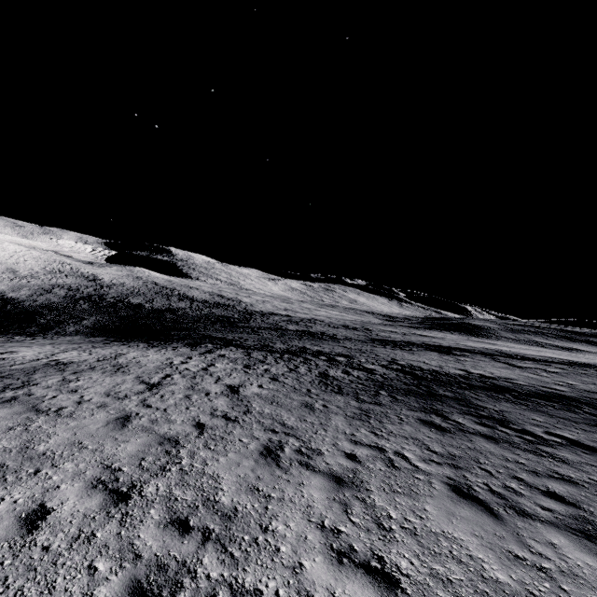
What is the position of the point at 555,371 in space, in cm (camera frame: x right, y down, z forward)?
(1756, 500, 2039)

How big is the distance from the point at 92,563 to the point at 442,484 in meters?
6.16

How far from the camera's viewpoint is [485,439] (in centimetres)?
886

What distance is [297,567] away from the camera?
151 inches

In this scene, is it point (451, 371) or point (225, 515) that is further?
point (451, 371)

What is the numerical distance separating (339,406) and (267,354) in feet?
43.6

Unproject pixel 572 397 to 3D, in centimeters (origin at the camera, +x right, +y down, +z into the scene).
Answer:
(1284, 466, 1400)

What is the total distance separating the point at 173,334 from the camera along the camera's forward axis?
38.8 meters

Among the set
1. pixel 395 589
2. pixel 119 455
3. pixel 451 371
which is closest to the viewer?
pixel 395 589

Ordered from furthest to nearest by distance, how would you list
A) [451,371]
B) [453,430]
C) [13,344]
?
[13,344], [451,371], [453,430]

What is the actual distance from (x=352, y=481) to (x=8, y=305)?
77.5 m

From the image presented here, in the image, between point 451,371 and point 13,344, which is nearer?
point 451,371

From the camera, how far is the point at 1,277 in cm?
7100

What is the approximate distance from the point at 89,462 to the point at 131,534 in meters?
2.43

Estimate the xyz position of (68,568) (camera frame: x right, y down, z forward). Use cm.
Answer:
(-268, 314, 347)

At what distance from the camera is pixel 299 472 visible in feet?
20.4

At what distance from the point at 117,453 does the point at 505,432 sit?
35.9 feet

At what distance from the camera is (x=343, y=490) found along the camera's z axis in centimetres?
574

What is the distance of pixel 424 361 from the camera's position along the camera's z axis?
22672 millimetres

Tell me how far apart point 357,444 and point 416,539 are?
3.37 meters

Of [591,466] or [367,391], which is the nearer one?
[591,466]

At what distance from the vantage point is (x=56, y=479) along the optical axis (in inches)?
201

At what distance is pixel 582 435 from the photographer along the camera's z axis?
376 inches
